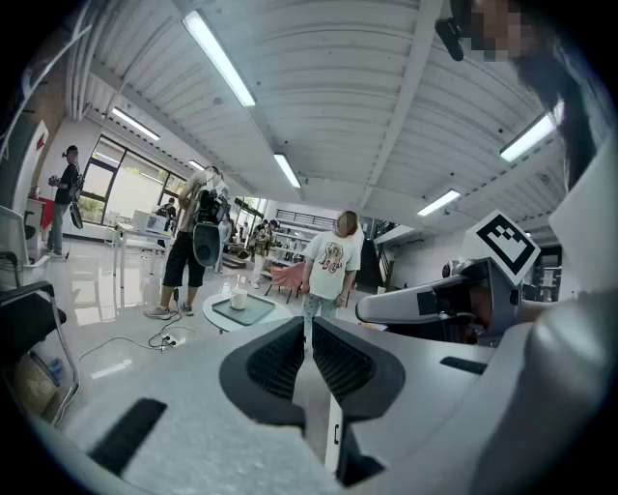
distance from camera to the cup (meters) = 0.7
